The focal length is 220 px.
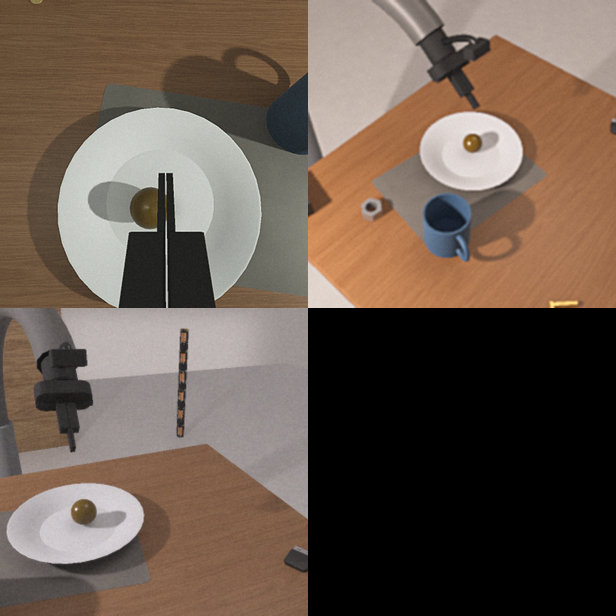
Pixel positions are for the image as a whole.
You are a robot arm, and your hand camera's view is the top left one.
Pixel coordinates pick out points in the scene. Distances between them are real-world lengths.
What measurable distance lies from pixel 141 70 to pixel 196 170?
0.159 m

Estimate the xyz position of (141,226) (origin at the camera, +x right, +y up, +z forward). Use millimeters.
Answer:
(-13, -74, 222)

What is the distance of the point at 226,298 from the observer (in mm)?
239

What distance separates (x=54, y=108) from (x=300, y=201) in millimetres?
335

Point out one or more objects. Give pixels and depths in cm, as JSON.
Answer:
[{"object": "ball", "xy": [145, 208], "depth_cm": 21.4}, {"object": "plate", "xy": [135, 165], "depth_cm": 26.8}]

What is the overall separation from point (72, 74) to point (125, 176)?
16.1 cm

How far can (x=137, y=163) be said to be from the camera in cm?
26.9

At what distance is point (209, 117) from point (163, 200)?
0.215m

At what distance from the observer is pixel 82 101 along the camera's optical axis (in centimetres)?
29.1

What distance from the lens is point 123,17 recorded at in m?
0.324

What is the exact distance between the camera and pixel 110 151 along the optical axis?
263 mm

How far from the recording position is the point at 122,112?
288 mm

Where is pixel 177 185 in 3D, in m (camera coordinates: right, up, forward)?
(0.028, -0.039, 0.263)

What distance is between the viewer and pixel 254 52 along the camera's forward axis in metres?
0.314

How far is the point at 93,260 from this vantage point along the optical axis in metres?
0.230
